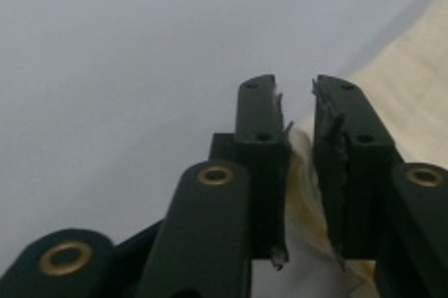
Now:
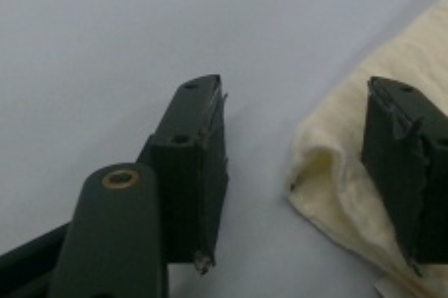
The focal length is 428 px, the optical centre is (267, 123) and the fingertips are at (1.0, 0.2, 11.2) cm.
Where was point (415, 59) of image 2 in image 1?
[384, 84]
